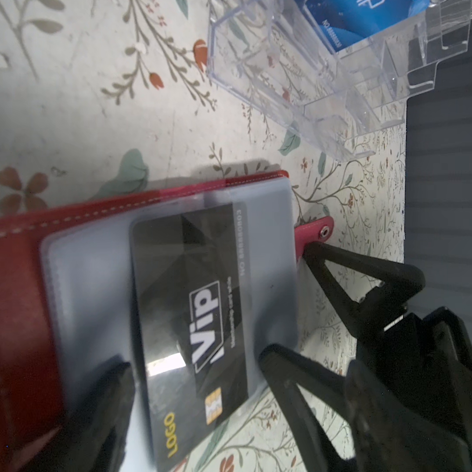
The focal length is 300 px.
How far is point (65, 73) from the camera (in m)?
0.084
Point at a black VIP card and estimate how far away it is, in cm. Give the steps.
Pixel: (185, 246)
Opposite edges: (182, 214), (201, 440)
Apparent span = √((201 - 182)² + (440 - 214)²) = 227 px
Physical span ≈ 8.3 cm
Distance = focal length · physical span / apparent span = 300 · 8.3 / 227 = 11.0 cm
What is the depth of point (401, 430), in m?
0.066
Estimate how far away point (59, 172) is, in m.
0.083
